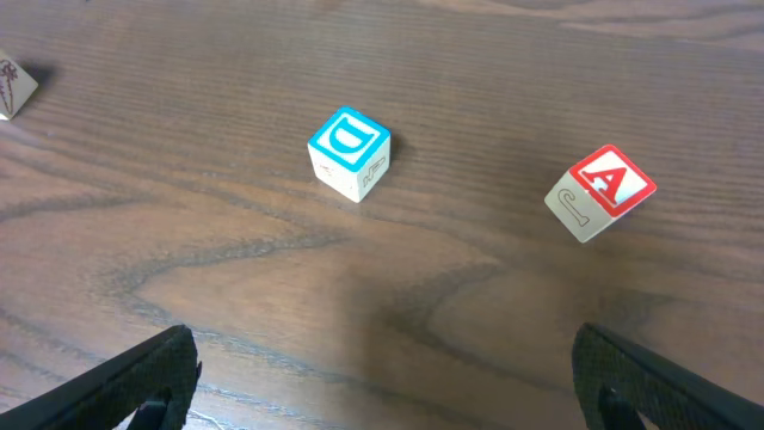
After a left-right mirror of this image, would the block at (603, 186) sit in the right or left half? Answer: left
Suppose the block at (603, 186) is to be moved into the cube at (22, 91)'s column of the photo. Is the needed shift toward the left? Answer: yes
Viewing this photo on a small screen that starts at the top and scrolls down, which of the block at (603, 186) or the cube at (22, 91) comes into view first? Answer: the cube
